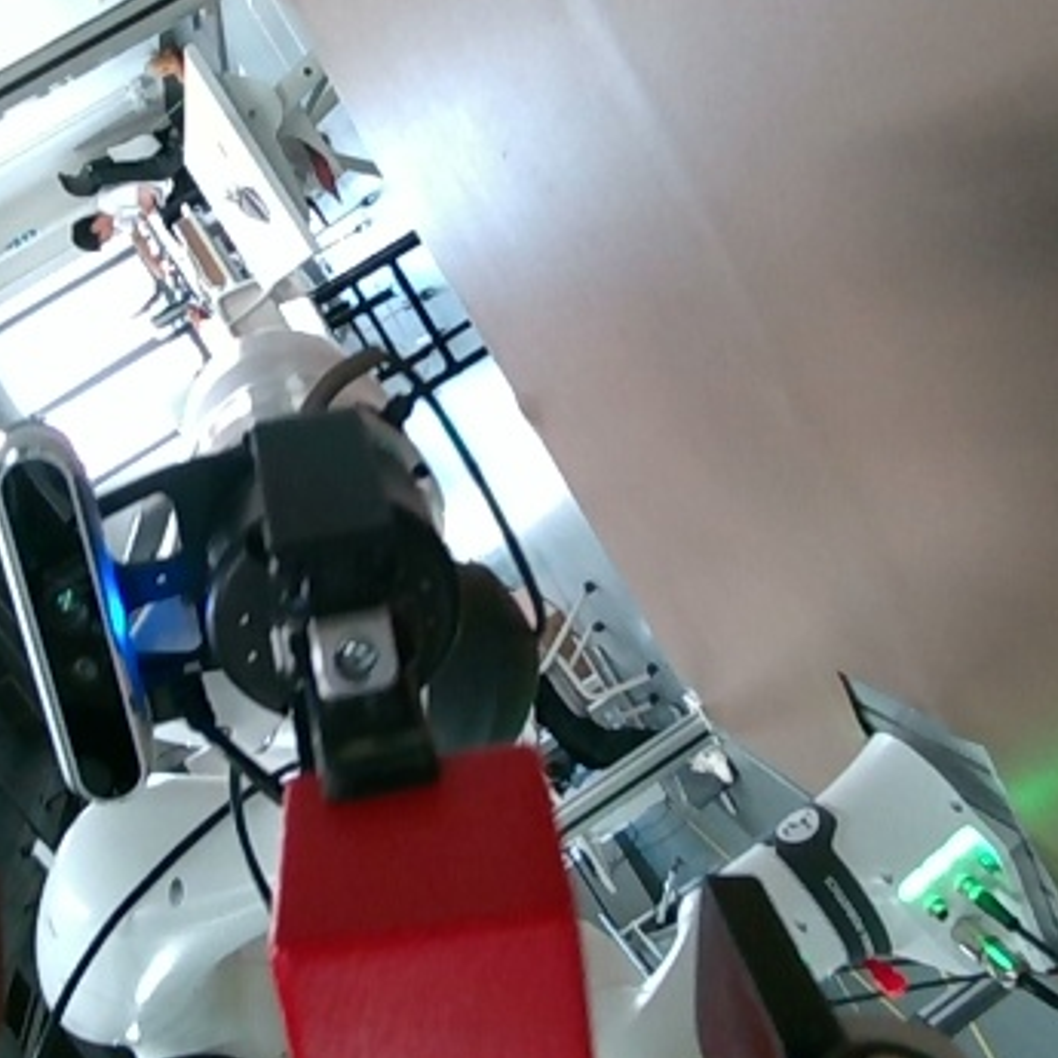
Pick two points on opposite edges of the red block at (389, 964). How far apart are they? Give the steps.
True size ≈ 7.3 cm
Endpoints: (277, 981), (578, 938)
Size in the image = √((578 − 277)² + (981 − 938)²) = 304 px
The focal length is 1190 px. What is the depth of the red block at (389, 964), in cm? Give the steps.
Distance = focal length × true size ÷ size in the image = 1190 × 7.3 ÷ 304 = 28.6 cm
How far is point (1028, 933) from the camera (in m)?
0.906
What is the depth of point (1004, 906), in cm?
90.0
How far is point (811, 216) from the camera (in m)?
0.648
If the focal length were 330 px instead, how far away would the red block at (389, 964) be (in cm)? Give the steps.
Distance = focal length × true size ÷ size in the image = 330 × 7.3 ÷ 304 = 7.9 cm
